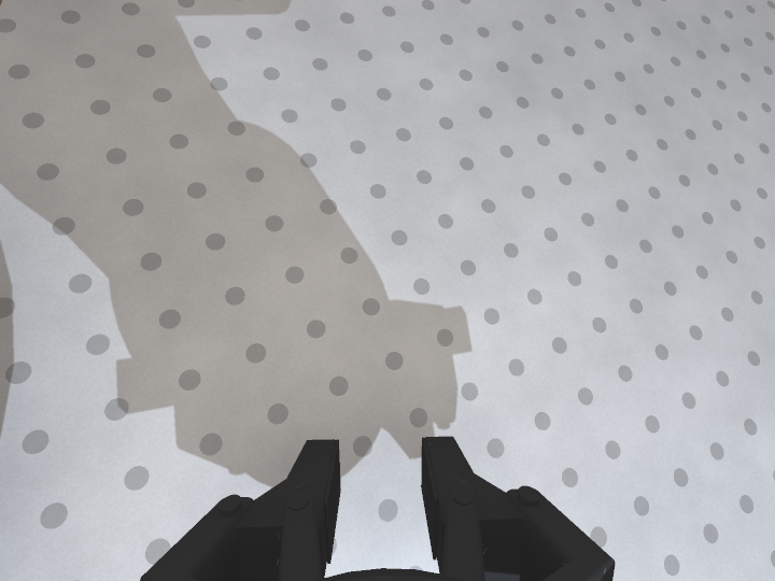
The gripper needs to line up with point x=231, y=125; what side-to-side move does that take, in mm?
Estimate: 57 millimeters left.

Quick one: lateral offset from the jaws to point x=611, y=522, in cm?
Something like 8 centimeters right.

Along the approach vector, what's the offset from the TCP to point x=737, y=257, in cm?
I'd say 6 centimeters.

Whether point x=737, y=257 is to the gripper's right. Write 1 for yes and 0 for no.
1

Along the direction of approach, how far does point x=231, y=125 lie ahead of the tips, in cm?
I'd say 5 centimeters.

